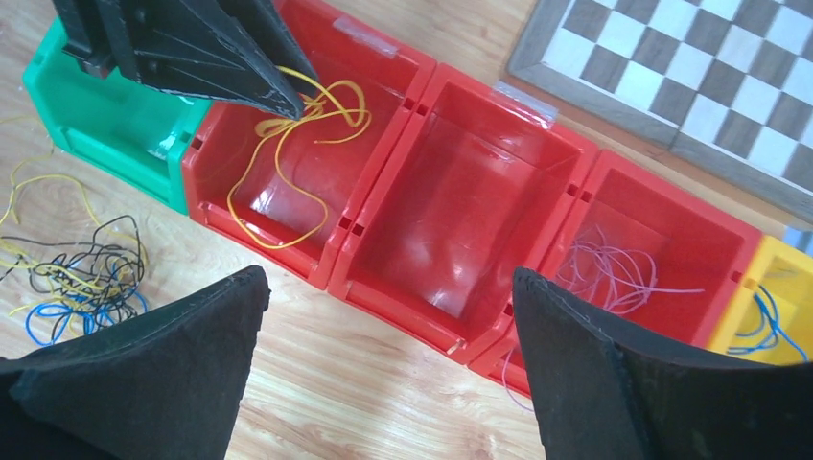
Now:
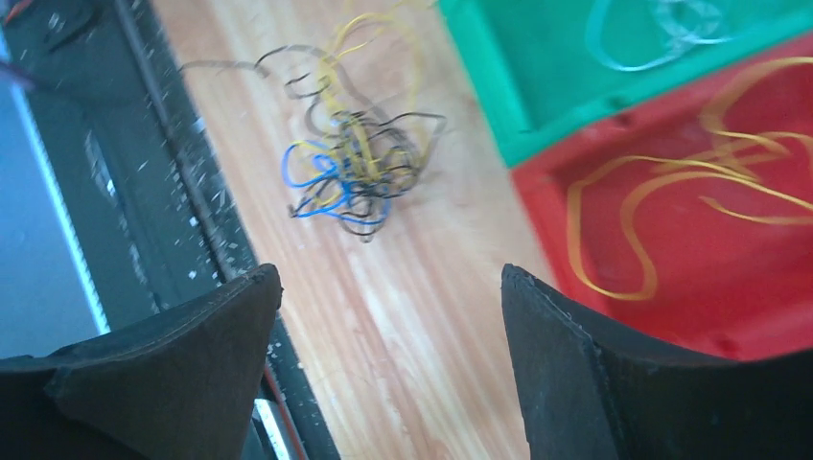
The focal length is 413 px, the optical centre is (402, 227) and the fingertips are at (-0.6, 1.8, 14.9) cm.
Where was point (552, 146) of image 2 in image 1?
[184, 183]
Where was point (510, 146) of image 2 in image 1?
[172, 201]
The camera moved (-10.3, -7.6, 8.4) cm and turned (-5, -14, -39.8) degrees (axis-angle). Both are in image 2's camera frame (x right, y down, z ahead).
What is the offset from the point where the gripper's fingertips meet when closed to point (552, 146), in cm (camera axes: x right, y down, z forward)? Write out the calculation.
In image 1: (184, 183)
Lens distortion: small
With the camera's turn undone = (184, 183) rotated by (5, 14, 39.8) degrees = (373, 63)
Shift in x = 373 - 552 = -179 px
Pixels from centre = 373 - 402 = -29 px
Depth = (focal length * move right - pixels from centre * move ahead) / shift = (413 * (-10.3) - (-29) * 8.4) / (-179) = (-4253.9 - (-243.6)) / (-179) = -4010.3 / (-179) = 22.4 cm
Right of the camera = (x - centre x) * depth / focal length = (552 - 402) * 22.4 / 413 = 8.1 cm
Down from the camera = (y - centre y) * depth / focal length = (146 - 227) * 22.4 / 413 = -4.4 cm
Offset = (right, down, depth) - fingertips = (8.1, -4.4, 22.4) - (-0.6, 1.8, 14.9) = (8.7, -6.2, 7.5) cm
If I closed now, would that point be between the fingertips? no
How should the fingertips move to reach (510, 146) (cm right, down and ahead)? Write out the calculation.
In image 1: (172, 201)
Lens distortion: small
With the camera's turn undone = (172, 201) rotated by (5, 14, 39.8) degrees = (355, 70)
Shift in x = 355 - 510 = -155 px
Pixels from centre = 355 - 402 = -47 px
Depth = (focal length * move right - pixels from centre * move ahead) / shift = (413 * (-10.3) - (-47) * 8.4) / (-155) = (-4253.9 - (-394.8)) / (-155) = -3859.1 / (-155) = 24.9 cm
Right of the camera = (x - centre x) * depth / focal length = (510 - 402) * 24.9 / 413 = 6.5 cm
Down from the camera = (y - centre y) * depth / focal length = (146 - 227) * 24.9 / 413 = -4.9 cm
Offset = (right, down, depth) - fingertips = (6.5, -4.9, 24.9) - (-0.6, 1.8, 14.9) = (7.1, -6.7, 10.0) cm
If I closed now, would that point be between the fingertips? no
